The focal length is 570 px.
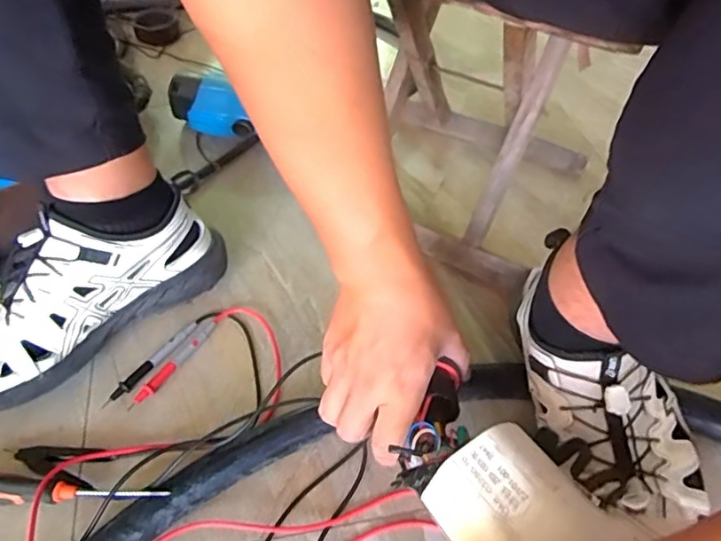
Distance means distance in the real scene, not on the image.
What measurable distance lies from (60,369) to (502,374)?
382 millimetres

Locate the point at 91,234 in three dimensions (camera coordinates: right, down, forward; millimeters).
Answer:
(-222, -30, 464)

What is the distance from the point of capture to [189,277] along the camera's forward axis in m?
0.540

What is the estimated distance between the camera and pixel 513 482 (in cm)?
32.9

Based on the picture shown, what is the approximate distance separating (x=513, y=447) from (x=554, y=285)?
11.4cm

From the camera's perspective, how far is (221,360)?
0.530 m

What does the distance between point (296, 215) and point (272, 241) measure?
48 mm

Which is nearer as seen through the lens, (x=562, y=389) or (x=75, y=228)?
(x=562, y=389)

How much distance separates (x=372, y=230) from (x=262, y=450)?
8.28 inches

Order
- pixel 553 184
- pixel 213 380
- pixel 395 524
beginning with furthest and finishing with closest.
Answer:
pixel 553 184, pixel 213 380, pixel 395 524

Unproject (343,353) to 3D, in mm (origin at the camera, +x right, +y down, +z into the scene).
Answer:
(-12, 57, 397)

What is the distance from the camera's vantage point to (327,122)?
293 mm

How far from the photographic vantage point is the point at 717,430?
0.481 metres

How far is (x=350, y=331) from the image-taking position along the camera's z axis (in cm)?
39.3

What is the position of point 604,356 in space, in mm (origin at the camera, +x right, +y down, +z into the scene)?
(158, 56, 380)

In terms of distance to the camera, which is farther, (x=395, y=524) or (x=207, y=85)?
(x=207, y=85)

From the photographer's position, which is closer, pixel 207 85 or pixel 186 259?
pixel 186 259

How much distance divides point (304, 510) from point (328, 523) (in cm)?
2.1

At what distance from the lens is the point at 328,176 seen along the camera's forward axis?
1.070ft

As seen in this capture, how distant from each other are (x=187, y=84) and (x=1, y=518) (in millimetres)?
528

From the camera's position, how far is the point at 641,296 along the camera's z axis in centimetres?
27.8

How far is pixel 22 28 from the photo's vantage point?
0.370 metres

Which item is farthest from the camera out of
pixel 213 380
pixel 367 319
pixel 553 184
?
pixel 553 184
